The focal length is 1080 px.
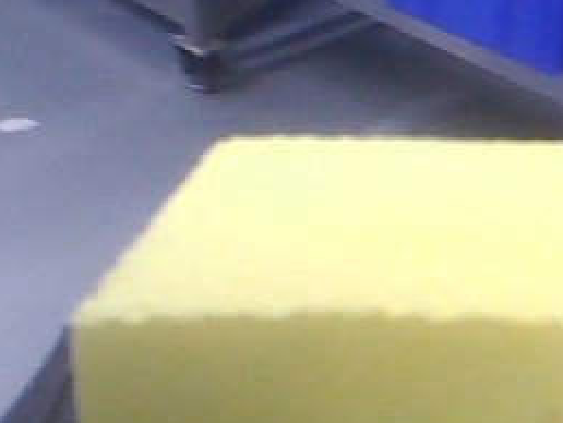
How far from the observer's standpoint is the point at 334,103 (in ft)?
6.944

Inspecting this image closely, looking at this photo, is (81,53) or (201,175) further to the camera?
(81,53)

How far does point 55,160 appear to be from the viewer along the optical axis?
201.7cm

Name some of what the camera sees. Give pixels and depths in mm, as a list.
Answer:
- yellow foam block (452, 367): 77 mm

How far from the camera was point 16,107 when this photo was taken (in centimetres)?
221.3

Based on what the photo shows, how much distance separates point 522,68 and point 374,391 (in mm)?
1343

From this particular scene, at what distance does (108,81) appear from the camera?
2274mm

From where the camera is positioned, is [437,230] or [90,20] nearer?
[437,230]

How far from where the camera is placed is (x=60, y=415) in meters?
0.102

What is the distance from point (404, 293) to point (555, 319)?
0.011 m

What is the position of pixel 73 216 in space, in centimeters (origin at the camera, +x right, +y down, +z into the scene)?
(-33.5, 0.5, 184.9)

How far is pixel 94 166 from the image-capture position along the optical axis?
1.987 meters

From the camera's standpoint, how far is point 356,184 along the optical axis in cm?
9.6

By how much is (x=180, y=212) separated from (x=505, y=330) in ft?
0.105

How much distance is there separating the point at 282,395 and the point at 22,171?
1.972 metres

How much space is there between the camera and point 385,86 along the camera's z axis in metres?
2.158

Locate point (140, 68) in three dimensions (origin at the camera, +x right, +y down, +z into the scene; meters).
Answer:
(-0.293, -0.301, 2.312)

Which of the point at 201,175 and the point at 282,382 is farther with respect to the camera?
the point at 201,175
